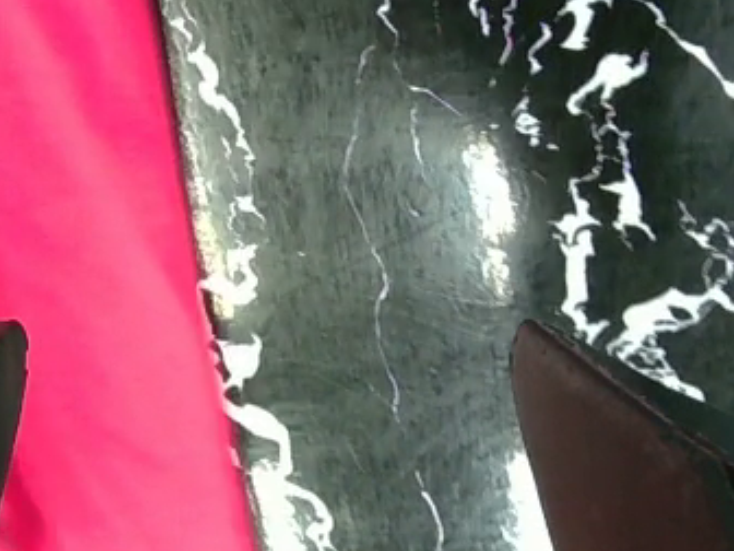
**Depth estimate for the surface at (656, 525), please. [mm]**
100 mm.

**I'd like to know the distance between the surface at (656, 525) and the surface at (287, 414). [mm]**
218 mm.

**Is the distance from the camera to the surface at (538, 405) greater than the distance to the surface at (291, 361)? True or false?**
False.

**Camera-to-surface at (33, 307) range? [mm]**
291 mm.

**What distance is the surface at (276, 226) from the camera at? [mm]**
272 mm.

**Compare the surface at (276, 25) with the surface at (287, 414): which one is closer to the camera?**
The surface at (276, 25).

